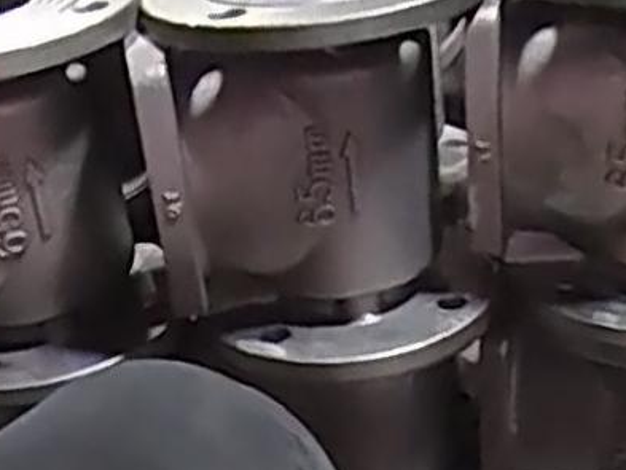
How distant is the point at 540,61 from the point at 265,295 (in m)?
0.209

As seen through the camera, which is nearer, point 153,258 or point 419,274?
point 419,274

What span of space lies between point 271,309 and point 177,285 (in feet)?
0.231

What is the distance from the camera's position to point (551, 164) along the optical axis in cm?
63.3

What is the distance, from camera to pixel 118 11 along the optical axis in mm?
600

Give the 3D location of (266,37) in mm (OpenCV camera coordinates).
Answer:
(-23, -100, 556)

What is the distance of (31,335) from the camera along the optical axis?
0.650 meters

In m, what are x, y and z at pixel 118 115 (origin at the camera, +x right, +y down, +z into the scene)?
(-0.115, -0.071, 0.650)

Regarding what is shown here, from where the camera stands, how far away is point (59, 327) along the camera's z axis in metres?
0.653

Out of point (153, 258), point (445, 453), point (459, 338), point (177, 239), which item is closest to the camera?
point (177, 239)

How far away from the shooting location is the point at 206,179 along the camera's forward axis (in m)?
0.591

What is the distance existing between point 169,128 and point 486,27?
0.570 ft

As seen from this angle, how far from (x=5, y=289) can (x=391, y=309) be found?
0.225m

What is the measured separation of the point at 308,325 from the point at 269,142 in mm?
121

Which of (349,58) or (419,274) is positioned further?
(419,274)

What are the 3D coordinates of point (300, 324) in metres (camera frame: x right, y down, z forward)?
(-0.008, 0.053, 0.646)

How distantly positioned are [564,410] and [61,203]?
33.7 cm

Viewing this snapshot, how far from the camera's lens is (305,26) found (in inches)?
21.56

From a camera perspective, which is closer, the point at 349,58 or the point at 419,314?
the point at 349,58

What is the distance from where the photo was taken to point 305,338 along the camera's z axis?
2.075ft

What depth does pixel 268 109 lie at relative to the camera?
0.573 metres

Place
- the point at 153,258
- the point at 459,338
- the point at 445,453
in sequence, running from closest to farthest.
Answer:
the point at 459,338
the point at 153,258
the point at 445,453

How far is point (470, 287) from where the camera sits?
655 mm
